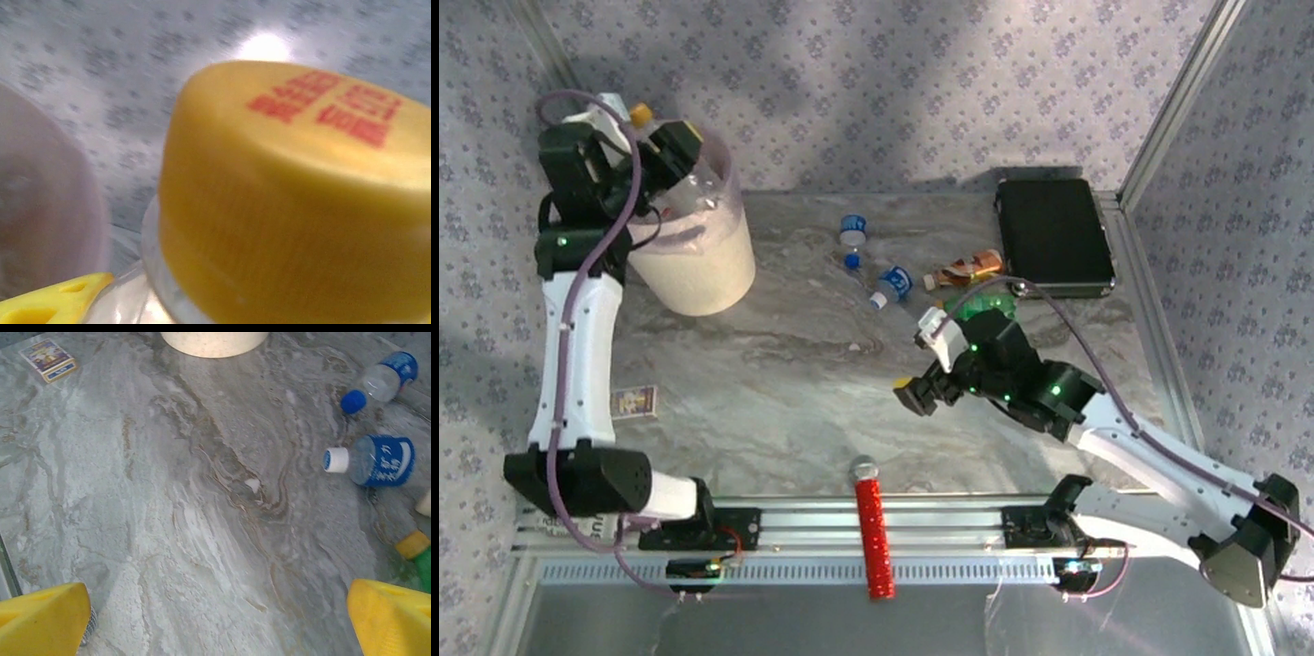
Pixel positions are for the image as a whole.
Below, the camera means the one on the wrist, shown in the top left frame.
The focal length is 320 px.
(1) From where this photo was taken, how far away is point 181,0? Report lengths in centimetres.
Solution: 36.6 cm
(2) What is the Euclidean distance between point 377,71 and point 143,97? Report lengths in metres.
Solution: 0.338 m
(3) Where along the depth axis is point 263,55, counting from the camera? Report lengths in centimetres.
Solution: 42.7 cm
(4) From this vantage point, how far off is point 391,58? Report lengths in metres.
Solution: 0.456 m
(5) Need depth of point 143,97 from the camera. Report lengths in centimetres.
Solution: 44.7 cm
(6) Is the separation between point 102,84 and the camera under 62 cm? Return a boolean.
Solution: True
